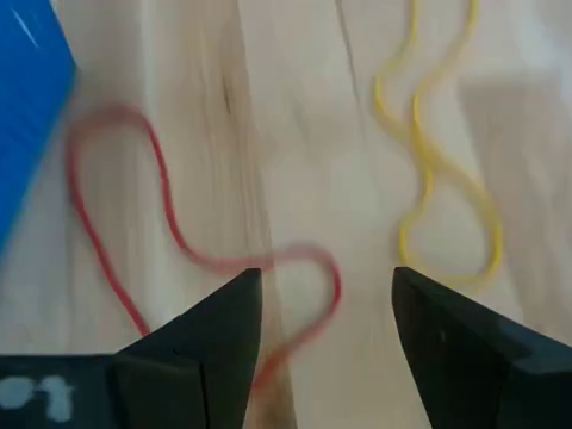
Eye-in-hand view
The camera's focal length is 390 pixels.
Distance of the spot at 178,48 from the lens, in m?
0.17 meters
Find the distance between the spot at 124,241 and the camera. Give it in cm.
15 centimeters
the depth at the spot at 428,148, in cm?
16 centimeters
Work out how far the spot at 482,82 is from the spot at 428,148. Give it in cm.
4 centimeters
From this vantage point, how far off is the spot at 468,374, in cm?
7 centimeters
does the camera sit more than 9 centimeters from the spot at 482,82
yes
